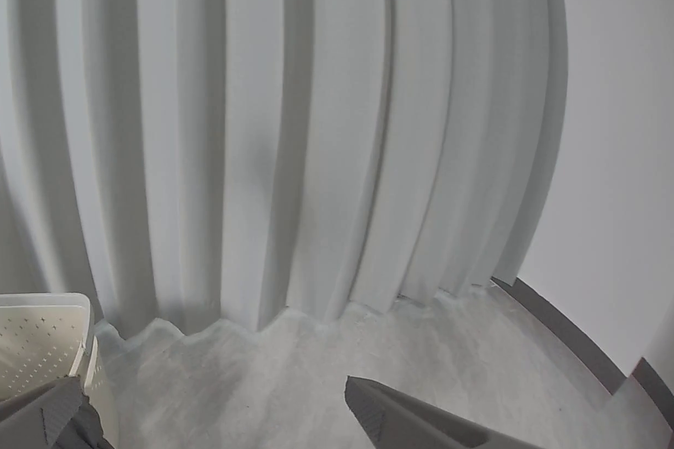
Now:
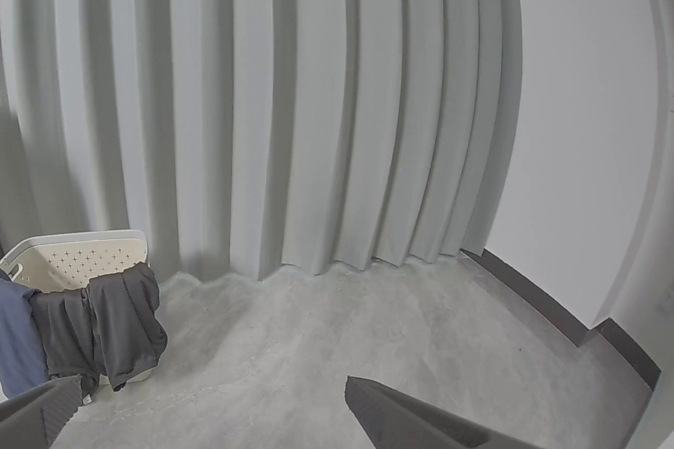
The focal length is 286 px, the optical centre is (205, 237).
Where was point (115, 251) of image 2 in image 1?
[55, 320]
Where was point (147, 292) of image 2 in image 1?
[78, 427]
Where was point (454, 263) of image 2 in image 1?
[483, 295]
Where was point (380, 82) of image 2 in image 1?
[420, 77]
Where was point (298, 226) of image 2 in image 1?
[308, 264]
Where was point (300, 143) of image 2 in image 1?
[316, 157]
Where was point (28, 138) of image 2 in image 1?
out of view
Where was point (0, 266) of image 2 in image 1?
out of view
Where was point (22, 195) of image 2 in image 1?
out of view
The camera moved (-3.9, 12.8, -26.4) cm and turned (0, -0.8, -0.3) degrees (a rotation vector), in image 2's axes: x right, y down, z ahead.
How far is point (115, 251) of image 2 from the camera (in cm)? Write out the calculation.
Same point in image 1: (55, 320)
Lens distortion: too large to triangulate
Depth by eye ≈ 79.3 cm
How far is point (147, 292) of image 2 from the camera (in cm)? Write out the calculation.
Same point in image 1: (78, 427)
Lens distortion: too large to triangulate
Depth by eye ≈ 56.9 cm
